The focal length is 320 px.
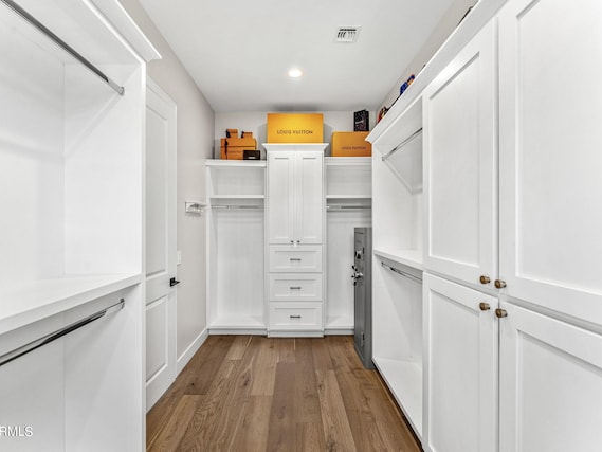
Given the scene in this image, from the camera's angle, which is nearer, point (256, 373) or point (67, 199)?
point (67, 199)

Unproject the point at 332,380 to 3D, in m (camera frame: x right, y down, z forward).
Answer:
(0.25, 1.24, 2.57)

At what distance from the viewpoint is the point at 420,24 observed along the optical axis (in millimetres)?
2282

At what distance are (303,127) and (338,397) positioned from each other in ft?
8.82

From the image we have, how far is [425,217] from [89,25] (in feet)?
5.49

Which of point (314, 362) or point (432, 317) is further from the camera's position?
point (314, 362)

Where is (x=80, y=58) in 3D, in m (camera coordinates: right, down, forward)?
(-0.82, -0.62, 1.17)

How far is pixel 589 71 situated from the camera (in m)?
0.75

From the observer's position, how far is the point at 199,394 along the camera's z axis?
7.70ft

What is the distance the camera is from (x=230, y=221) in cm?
387

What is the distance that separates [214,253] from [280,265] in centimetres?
82

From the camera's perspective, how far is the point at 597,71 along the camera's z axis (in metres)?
0.73

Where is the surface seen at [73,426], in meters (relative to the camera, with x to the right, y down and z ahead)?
(-1.01, 0.88, 1.39)

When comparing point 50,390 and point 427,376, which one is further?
point 427,376

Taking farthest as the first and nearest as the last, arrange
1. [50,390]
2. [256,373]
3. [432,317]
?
[256,373], [432,317], [50,390]

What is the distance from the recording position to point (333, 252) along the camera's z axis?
393cm

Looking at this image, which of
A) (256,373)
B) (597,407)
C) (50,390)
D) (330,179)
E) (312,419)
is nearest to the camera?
(597,407)

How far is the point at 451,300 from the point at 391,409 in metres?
1.18

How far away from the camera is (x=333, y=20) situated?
2.21 meters

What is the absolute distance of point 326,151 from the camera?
153 inches

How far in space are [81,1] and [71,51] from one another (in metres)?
0.18

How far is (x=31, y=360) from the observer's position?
1226mm

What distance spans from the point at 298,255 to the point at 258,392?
1.51m
